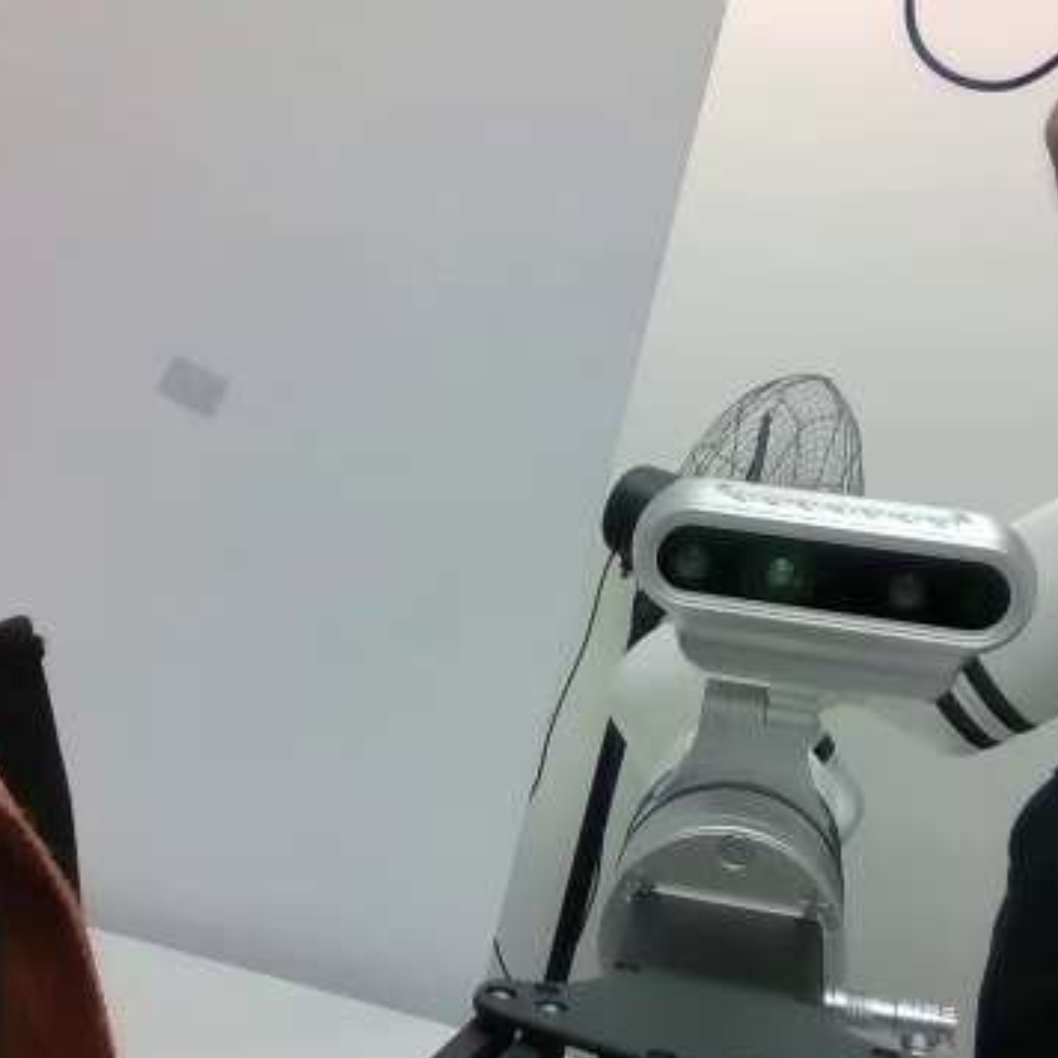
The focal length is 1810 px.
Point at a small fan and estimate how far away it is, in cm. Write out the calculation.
Position in the image: (789, 432)
Edge pixels: (714, 422), (859, 438)
Size in pixels = sqrt((859 - 714)^2 + (438 - 422)^2) = 146 px
Real size: about 16.6 cm
Distance from the camera = focal length * real size / size in pixels = 1810 * 16.6 / 146 = 205.8 cm
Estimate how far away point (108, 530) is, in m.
0.86
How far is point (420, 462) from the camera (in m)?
0.84
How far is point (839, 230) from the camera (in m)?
2.08
